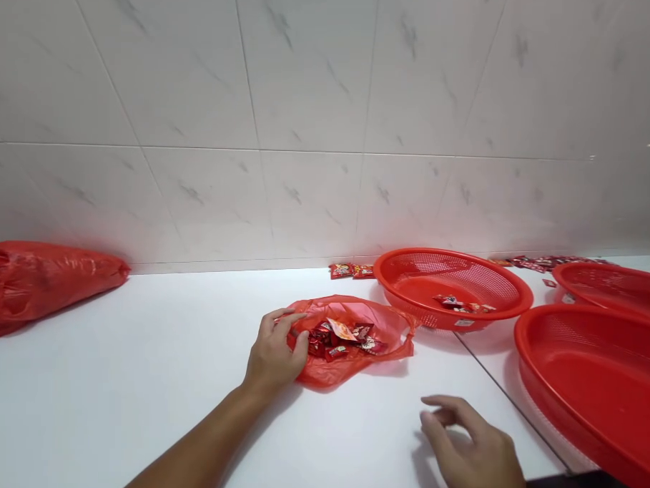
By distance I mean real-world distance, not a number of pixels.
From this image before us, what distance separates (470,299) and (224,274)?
2.442ft

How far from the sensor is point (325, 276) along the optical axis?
0.723m

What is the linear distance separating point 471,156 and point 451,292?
0.500m

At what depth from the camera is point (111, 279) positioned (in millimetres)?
667

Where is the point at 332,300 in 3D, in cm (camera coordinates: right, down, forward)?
(1.6, 15.7, 47.0)

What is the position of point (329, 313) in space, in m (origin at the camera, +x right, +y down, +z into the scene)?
(0.012, 0.216, 0.525)

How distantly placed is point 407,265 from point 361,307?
334mm

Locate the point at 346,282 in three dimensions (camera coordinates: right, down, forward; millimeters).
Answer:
(66, 160, 685)

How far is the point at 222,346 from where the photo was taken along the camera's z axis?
0.549 metres

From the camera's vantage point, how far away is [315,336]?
0.434 metres

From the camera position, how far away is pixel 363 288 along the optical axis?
0.643m

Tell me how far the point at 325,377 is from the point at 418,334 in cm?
23.7

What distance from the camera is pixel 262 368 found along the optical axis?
1.022 ft

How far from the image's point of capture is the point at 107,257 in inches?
25.39

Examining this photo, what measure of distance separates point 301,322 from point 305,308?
0.101 metres

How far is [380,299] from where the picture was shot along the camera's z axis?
0.588 metres

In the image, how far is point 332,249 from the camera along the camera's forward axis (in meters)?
0.734

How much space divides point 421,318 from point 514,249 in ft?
2.087
